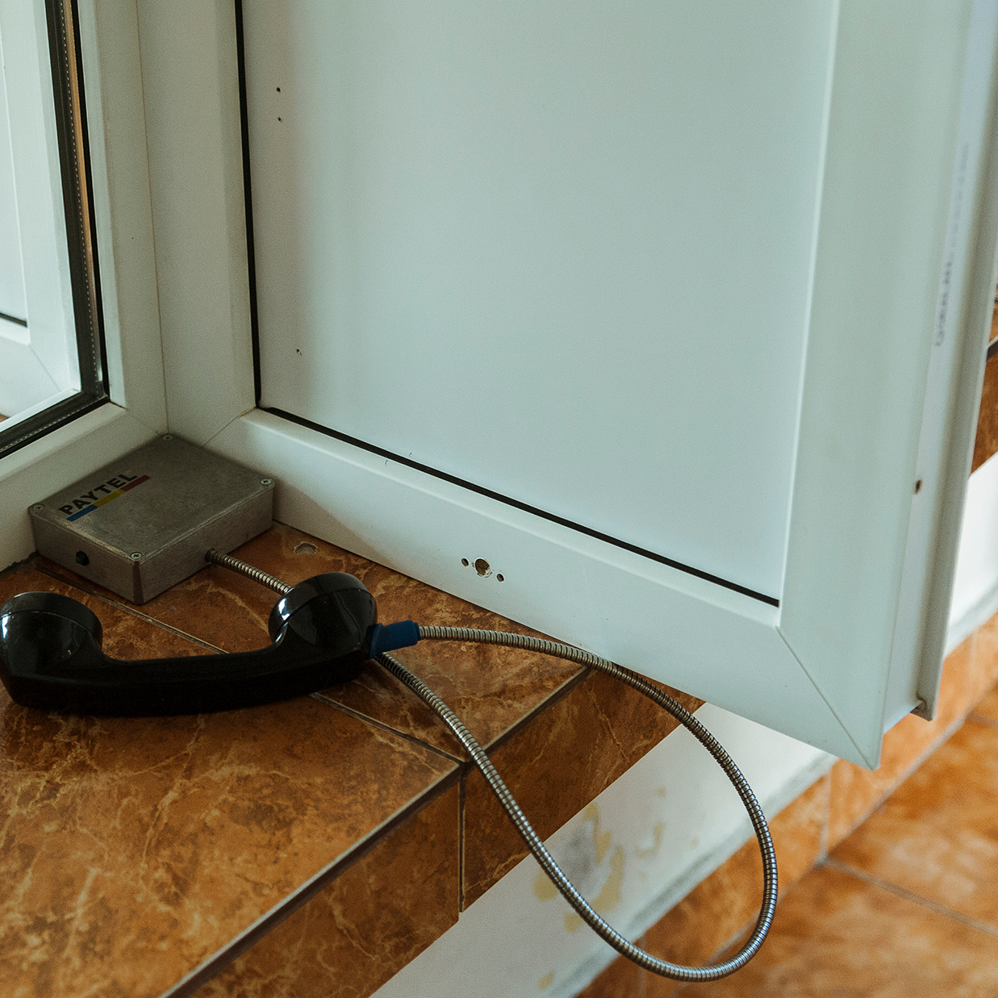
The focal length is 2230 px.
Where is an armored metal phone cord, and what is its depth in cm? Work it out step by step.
Location: (519, 812)
Edges: (206, 555), (767, 933)
Size in pixels = √((767 - 206)² + (933 - 555)²) = 676 px
Physical size ≈ 35.6 cm
Depth = focal length · physical size / size in pixels = 2230 · 35.6 / 676 = 117.4 cm
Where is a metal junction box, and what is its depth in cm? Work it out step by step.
Location: (152, 519)
Edges: (35, 546), (272, 488)
Size in pixels = √((272 - 35)² + (546 - 488)²) = 244 px
Physical size ≈ 14.4 cm
Depth = focal length · physical size / size in pixels = 2230 · 14.4 / 244 = 131.6 cm
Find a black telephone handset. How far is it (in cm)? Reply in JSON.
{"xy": [189, 684], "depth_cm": 119.1}
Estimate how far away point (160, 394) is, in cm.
138.8
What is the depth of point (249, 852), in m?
1.122
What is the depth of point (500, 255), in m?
1.181
